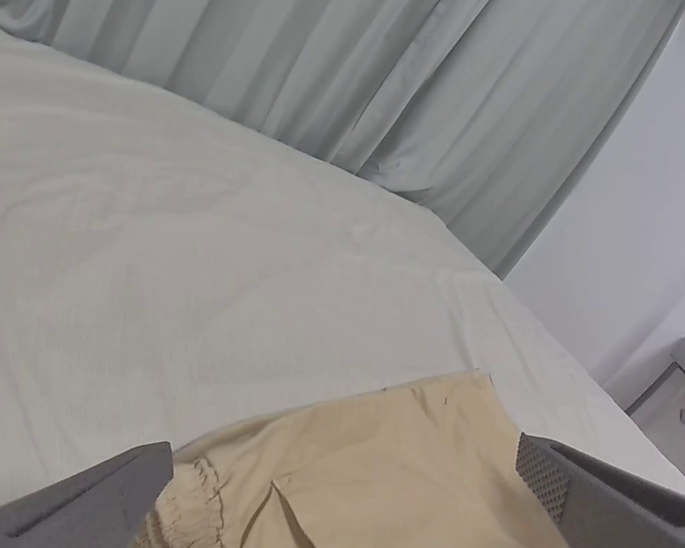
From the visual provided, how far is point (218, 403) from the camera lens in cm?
26.9

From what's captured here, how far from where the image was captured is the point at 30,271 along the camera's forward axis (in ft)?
0.809

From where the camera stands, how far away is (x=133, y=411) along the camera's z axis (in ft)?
0.729

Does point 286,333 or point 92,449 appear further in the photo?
point 286,333

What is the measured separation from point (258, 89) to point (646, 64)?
2122mm

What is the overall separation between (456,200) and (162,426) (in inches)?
64.62

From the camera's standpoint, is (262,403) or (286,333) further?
(286,333)

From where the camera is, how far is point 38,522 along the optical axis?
43 mm

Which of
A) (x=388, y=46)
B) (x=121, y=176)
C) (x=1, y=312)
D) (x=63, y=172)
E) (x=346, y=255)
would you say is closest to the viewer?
(x=1, y=312)

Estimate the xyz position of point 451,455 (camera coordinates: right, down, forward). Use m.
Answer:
(0.114, 0.190, 0.356)

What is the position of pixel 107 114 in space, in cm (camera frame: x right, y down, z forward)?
(-43.1, -29.1, 57.0)

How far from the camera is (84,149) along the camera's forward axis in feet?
1.407

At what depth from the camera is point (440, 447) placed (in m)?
0.351

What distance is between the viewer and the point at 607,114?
164.7 centimetres

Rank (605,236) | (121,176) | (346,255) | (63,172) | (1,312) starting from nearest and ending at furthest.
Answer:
(1,312) → (63,172) → (121,176) → (346,255) → (605,236)

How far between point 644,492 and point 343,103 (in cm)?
133.6

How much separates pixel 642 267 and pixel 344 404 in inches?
79.99

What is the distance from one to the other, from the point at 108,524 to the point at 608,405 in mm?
1136

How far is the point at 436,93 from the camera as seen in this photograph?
4.213 feet

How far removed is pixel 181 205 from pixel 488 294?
85.9 cm

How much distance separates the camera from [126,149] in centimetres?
50.7

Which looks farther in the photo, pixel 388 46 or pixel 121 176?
pixel 388 46

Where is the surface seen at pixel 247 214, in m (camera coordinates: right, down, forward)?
(-0.149, -0.094, 0.564)
